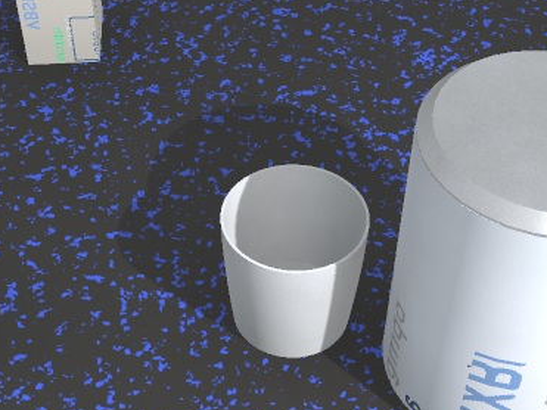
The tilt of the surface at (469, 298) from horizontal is 90 deg.
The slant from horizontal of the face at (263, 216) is 86 deg.
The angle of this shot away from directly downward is 44 deg.
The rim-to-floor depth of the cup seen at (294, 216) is 0.046m.
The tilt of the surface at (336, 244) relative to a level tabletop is 85 deg.
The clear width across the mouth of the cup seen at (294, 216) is 0.047m.
